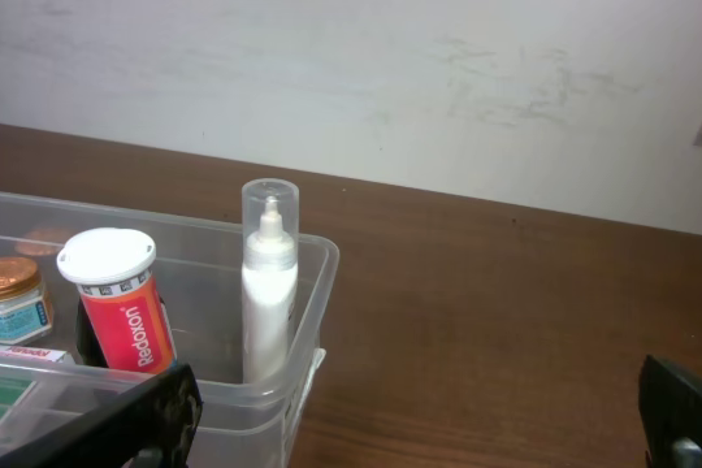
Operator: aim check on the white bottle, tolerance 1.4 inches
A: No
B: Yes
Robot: A
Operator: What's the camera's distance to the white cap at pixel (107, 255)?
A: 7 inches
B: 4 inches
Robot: A
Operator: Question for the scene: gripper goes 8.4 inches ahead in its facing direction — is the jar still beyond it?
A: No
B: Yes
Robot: A
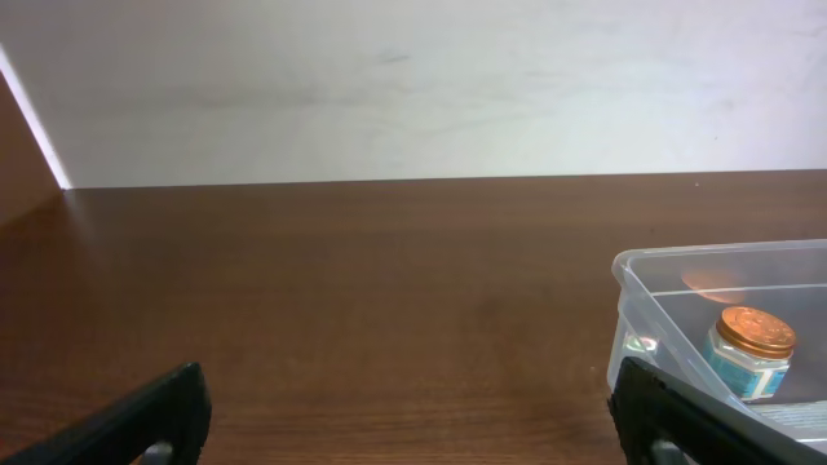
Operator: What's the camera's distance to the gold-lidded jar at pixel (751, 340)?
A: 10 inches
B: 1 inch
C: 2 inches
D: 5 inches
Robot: A
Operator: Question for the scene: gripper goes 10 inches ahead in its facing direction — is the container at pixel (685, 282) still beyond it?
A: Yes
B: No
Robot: B
